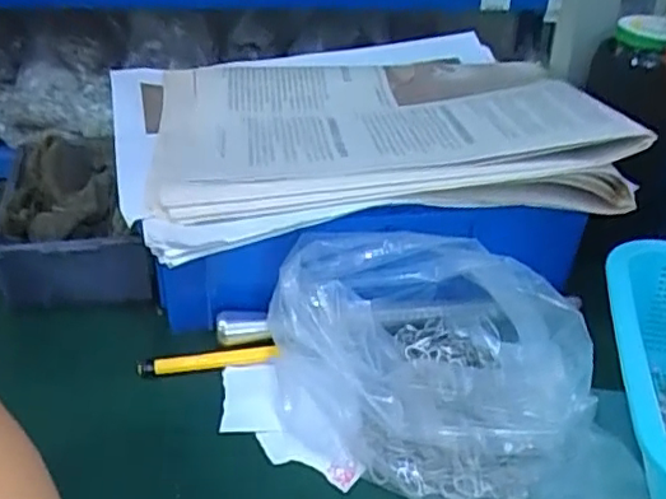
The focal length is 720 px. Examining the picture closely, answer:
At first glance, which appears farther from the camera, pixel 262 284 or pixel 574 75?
pixel 574 75

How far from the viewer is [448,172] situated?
1.307 feet

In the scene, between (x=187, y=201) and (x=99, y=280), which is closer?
(x=187, y=201)

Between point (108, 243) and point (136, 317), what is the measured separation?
5.3 centimetres

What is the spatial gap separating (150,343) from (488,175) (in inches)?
8.95

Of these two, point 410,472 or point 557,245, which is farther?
point 557,245

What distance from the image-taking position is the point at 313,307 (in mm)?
384

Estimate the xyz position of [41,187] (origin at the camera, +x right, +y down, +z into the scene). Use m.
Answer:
(-0.213, -0.045, 0.532)

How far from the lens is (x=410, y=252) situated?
416 millimetres

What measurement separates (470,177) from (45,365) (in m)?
0.278

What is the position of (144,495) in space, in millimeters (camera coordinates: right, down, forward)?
(-96, 126, 372)

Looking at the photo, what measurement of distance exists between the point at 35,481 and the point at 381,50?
44.1 centimetres

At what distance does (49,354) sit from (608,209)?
0.349m

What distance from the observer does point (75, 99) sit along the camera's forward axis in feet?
7.855

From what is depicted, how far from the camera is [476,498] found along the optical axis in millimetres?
358

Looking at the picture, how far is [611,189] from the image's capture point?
1.354 ft

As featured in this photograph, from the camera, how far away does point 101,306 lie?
0.471 m

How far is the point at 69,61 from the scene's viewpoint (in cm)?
251.4

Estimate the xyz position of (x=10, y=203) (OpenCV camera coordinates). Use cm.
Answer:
(-21.3, -3.1, 48.3)

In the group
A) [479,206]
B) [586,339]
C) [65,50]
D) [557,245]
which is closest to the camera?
[586,339]

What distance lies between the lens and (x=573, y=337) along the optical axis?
368mm

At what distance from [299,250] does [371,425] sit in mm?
102

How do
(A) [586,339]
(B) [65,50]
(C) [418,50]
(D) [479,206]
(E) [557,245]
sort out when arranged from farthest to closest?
(B) [65,50] → (C) [418,50] → (E) [557,245] → (D) [479,206] → (A) [586,339]
